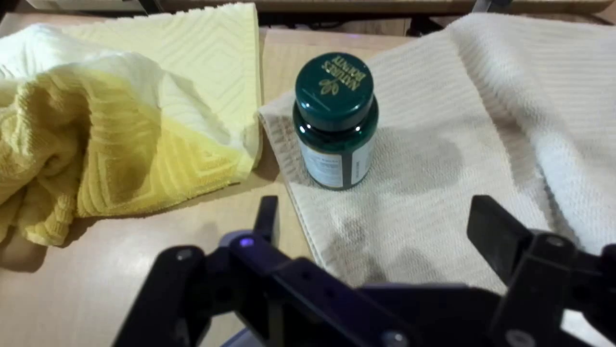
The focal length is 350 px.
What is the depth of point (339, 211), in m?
0.27
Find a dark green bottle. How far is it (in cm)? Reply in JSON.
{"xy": [337, 106], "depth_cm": 17.0}
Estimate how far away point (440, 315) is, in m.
0.09
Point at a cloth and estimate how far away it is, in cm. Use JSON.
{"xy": [131, 92], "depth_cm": 26.1}
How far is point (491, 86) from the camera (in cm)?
28.1
